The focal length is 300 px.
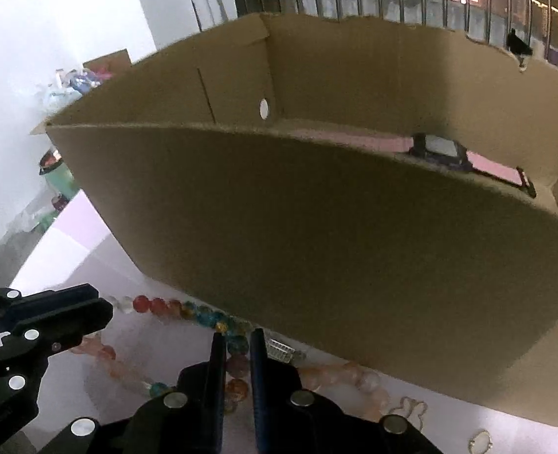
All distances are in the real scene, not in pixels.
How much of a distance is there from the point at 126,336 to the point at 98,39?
1418mm

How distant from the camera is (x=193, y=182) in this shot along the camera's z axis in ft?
0.281

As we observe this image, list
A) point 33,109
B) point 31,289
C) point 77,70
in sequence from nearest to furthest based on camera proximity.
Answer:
point 31,289 → point 33,109 → point 77,70

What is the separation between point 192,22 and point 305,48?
1177mm

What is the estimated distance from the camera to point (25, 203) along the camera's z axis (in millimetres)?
1065

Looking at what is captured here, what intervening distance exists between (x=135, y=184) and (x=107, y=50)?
139.5cm

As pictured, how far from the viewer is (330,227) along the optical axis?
0.246 feet

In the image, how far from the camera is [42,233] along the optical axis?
0.966 meters

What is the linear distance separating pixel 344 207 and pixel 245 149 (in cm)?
2.6

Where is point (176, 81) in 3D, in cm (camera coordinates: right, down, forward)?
(-5.7, -8.8, 15.8)

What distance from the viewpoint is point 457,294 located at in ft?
0.225

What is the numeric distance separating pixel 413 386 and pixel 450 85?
0.220m

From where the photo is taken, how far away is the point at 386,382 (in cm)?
12.2

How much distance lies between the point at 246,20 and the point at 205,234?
19.5 centimetres

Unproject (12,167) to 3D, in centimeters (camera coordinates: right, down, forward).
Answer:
(-117.7, -33.0, 95.7)

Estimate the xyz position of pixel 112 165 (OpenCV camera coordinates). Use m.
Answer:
(-0.059, -0.024, 0.096)

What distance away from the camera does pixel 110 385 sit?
128 millimetres

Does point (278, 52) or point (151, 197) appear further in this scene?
point (278, 52)

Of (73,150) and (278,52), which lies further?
(278,52)

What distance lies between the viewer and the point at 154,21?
0.899 m

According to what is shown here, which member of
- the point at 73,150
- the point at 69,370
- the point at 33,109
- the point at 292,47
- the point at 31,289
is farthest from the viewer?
the point at 33,109

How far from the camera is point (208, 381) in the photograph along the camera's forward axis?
78 mm

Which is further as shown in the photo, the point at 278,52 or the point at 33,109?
the point at 33,109
